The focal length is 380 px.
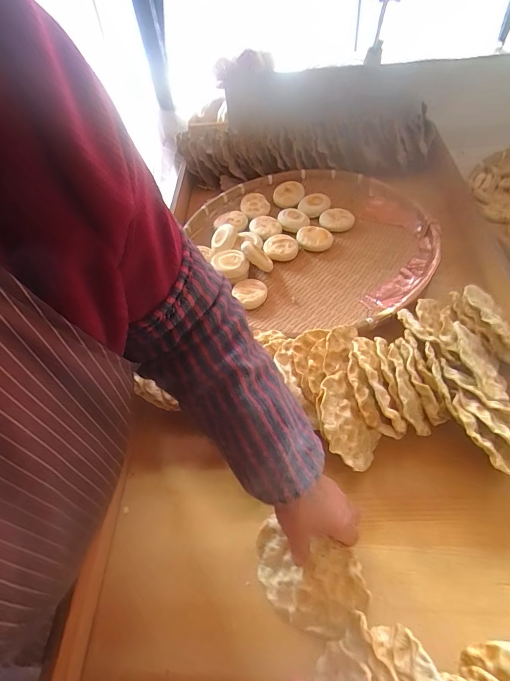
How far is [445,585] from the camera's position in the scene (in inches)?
17.26

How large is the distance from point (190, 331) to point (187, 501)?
28.1 cm

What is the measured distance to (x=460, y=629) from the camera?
413 mm

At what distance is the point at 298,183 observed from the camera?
2.846 ft

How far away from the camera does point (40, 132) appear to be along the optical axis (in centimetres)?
16.3

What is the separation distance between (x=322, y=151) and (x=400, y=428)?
2.275 feet

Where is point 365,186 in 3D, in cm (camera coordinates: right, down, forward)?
(24.9, -34.6, 85.1)

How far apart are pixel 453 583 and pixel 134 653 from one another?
1.227 feet

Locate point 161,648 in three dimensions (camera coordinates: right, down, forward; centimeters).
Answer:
(-10.6, 34.9, 42.7)

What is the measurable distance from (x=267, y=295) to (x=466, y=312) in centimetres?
33.1

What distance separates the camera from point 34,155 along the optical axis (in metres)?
0.164

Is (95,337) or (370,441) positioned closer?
(95,337)

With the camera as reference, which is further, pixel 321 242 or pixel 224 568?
pixel 321 242

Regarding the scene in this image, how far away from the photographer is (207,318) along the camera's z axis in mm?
357

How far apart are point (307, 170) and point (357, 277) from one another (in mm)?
298

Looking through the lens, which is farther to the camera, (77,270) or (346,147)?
(346,147)

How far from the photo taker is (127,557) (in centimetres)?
48.6

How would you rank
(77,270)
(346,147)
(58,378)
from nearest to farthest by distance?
(77,270) < (58,378) < (346,147)

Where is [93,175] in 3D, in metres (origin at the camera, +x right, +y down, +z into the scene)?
(-0.078, -0.079, 0.181)

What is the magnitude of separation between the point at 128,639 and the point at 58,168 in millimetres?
500

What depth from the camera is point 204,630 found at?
1.428 feet

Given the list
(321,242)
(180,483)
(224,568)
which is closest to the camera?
(224,568)

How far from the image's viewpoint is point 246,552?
0.473 metres
